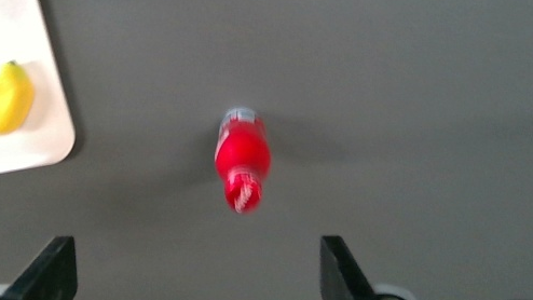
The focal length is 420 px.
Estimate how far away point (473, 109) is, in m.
0.468
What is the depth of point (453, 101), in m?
0.467
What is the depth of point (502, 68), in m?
0.458
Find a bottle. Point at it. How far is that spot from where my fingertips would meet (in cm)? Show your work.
Where the fingertips would meet: at (193, 243), depth ≈ 15.5 cm
Bottle: at (242, 153), depth ≈ 36.4 cm
Forward = object depth - fingertip depth = 36.4 - 15.5 = 20.9 cm
Right of the fingertips ≈ 2.9 cm
Down from the fingertips ≈ -0.7 cm
Straight-line distance = √(forward² + right² + down²) = √(20.9² + 2.9² + (-0.7)²) = 21.1 cm
